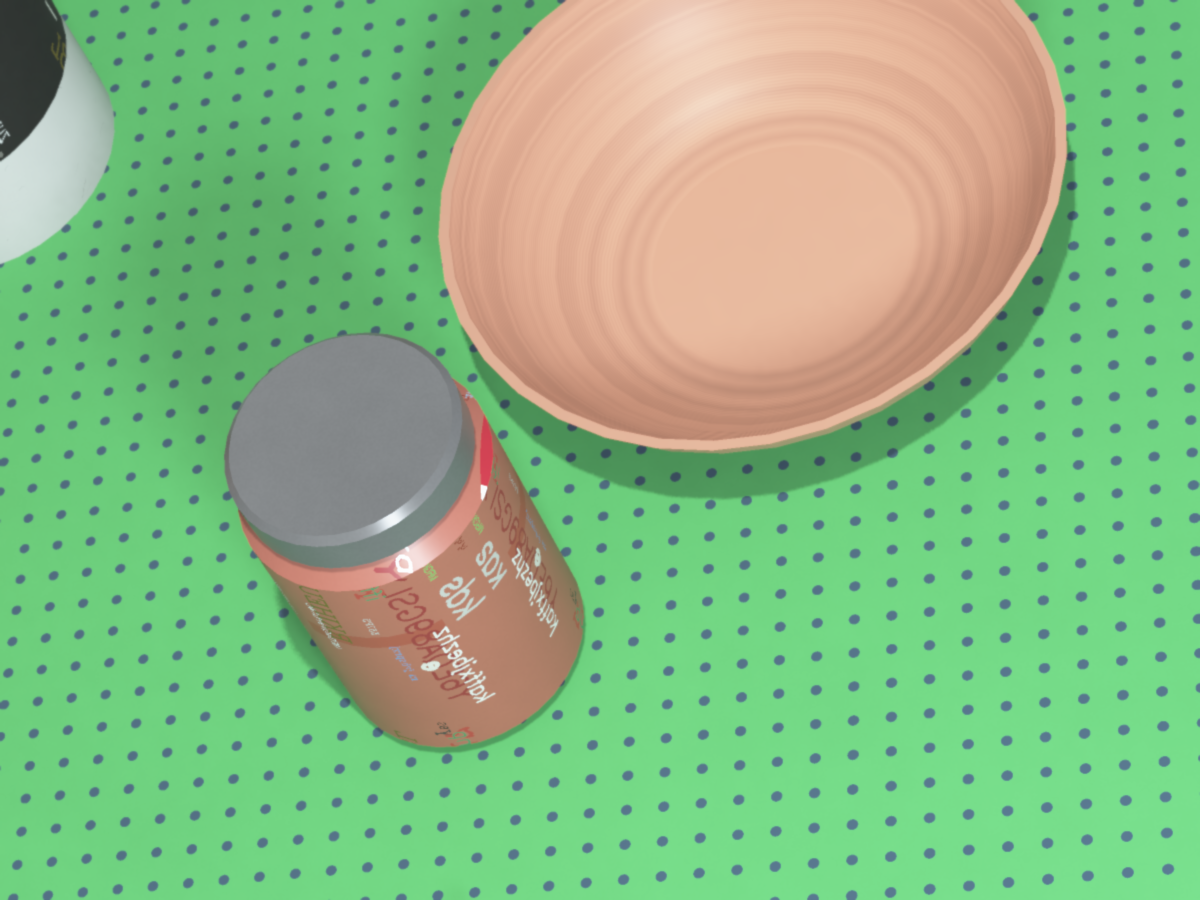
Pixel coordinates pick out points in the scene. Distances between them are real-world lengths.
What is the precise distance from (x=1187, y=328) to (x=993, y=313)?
66 mm

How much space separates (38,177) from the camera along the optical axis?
1.271 metres

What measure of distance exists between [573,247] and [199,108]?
0.149 m

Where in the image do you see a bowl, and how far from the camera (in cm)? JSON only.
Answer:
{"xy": [748, 208], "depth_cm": 121.7}

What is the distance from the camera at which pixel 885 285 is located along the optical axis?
1.190 m

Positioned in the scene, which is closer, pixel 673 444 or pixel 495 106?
pixel 673 444

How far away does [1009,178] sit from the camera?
117.9 cm

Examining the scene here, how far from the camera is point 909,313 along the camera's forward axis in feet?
3.879

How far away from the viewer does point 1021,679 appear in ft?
3.665

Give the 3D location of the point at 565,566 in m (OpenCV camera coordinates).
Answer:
(-0.009, 0.032, 1.149)

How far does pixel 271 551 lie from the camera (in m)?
1.086

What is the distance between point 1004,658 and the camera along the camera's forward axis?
1.122 m

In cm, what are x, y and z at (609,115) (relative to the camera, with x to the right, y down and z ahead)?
(0.3, -9.8, 123.1)

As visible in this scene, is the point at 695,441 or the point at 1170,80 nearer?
the point at 695,441

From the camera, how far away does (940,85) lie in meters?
1.207

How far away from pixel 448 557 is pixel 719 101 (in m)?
0.215

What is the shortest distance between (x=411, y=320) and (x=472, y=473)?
161 mm
